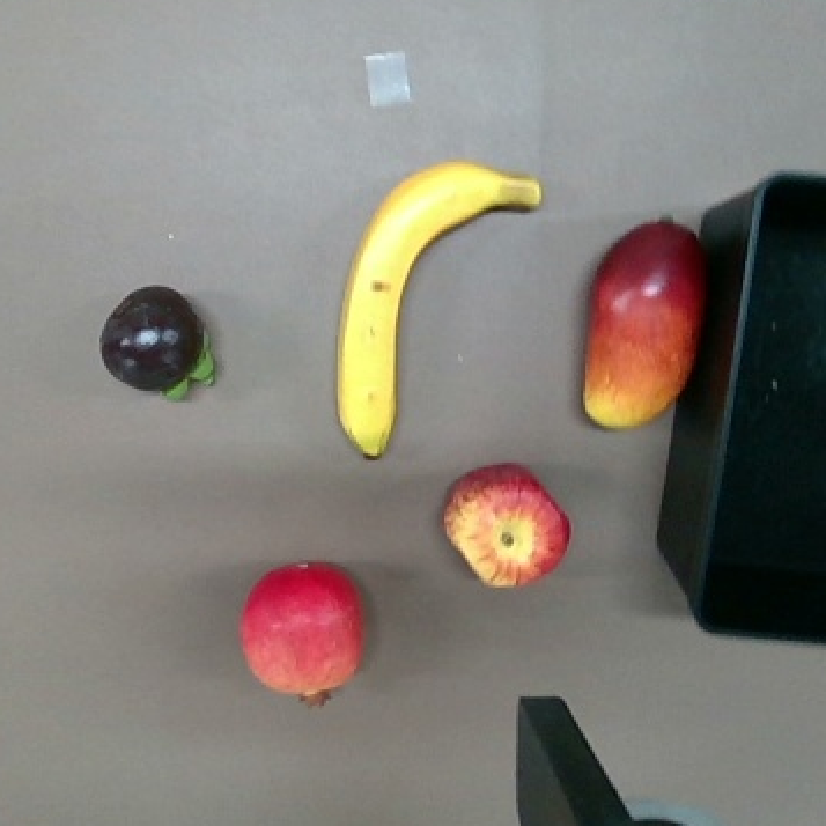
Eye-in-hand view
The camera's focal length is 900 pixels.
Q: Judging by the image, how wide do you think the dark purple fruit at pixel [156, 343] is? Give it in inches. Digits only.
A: 2.4
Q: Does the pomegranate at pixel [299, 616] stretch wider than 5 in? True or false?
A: False.
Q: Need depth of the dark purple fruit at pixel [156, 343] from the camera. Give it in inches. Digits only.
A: 20.3
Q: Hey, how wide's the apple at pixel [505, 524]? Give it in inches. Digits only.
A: 2.4
